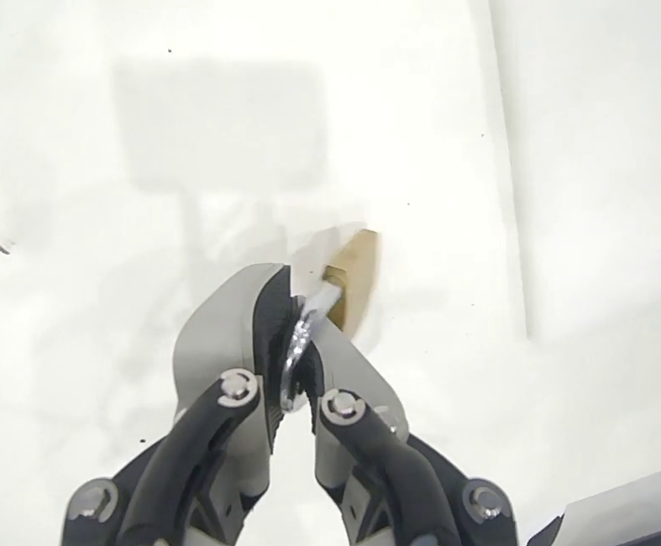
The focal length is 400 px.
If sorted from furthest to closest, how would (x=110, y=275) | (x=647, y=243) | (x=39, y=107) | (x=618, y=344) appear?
(x=618, y=344) → (x=647, y=243) → (x=110, y=275) → (x=39, y=107)

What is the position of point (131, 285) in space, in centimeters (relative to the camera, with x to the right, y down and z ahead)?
(-7.6, 0.4, 14.8)

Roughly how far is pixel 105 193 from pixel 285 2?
8.4 centimetres

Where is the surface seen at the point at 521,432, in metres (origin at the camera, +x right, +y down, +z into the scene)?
(0.109, 0.090, 0.228)

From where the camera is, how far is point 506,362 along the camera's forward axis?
0.202 metres

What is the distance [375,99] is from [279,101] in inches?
1.29

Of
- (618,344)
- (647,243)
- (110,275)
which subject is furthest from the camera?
(618,344)

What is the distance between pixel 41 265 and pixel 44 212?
0.81 inches

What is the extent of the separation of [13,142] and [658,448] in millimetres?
384

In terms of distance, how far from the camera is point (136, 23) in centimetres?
11.8

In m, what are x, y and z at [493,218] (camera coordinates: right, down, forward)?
(0.065, -0.022, 0.168)

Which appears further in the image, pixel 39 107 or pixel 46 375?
pixel 46 375

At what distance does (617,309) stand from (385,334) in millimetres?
118

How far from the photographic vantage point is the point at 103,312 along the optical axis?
150 mm

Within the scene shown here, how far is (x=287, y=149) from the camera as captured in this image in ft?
0.463

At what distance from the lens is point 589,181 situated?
169 mm

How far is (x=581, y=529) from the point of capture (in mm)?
1513

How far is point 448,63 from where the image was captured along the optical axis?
0.462ft

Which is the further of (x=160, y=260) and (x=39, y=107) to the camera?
(x=160, y=260)

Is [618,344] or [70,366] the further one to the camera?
[618,344]

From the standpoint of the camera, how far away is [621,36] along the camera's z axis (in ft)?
0.488

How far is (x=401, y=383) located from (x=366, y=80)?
132 millimetres

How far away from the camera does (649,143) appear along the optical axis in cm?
16.8
